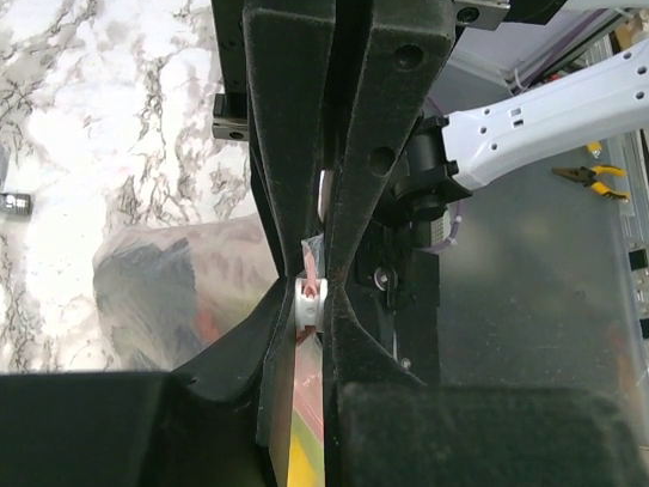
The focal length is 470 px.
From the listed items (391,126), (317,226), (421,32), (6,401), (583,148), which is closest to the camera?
(6,401)

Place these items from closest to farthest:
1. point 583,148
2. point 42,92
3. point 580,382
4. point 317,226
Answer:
point 317,226 < point 42,92 < point 580,382 < point 583,148

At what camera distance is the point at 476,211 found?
636mm

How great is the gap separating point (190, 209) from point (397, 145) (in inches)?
14.48

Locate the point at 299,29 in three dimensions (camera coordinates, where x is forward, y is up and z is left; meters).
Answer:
(0.108, 0.050, 0.006)

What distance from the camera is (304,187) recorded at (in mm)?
143

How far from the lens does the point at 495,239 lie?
0.636 m

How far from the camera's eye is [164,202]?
46.1 cm

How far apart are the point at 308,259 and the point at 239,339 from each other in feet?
0.189

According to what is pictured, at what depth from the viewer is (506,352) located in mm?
588

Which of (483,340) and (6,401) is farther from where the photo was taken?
(483,340)

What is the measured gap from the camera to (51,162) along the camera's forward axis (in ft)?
1.405

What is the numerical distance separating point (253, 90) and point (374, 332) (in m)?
0.426

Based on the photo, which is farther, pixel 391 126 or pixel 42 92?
pixel 42 92

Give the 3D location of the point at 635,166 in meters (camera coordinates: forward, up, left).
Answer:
(0.820, 0.136, -0.553)

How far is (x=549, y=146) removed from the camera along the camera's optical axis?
385 millimetres

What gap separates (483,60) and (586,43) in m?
0.142

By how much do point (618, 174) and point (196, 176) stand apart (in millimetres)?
697

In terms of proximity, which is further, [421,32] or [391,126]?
[391,126]

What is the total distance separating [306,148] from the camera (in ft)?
0.445

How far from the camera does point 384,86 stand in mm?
121

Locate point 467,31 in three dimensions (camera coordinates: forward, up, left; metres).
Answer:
(0.681, 0.311, -0.211)

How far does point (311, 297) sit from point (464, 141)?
0.330m
